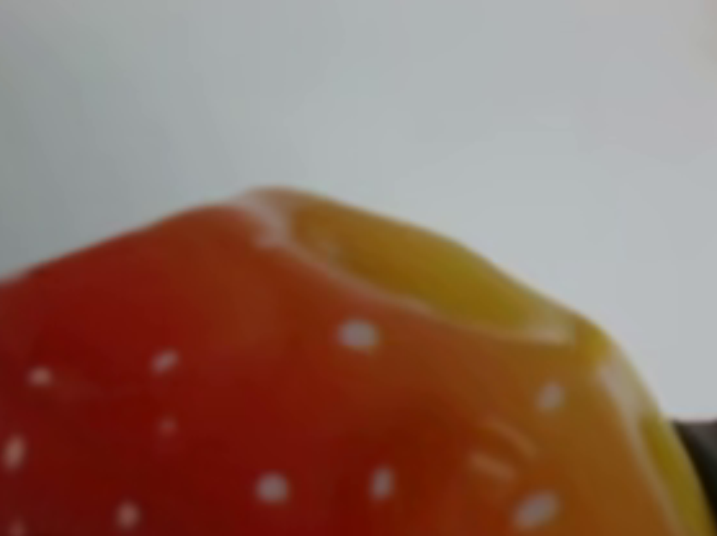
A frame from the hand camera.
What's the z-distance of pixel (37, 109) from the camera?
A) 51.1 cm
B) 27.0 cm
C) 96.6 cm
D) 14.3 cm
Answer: B
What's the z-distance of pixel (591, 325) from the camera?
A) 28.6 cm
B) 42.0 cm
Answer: A
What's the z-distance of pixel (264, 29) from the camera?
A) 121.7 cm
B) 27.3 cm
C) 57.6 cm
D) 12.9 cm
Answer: B
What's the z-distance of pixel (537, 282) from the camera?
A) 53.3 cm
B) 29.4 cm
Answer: B
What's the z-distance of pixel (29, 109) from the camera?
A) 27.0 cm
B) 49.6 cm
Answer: A
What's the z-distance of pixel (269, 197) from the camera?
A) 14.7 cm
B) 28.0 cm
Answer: B
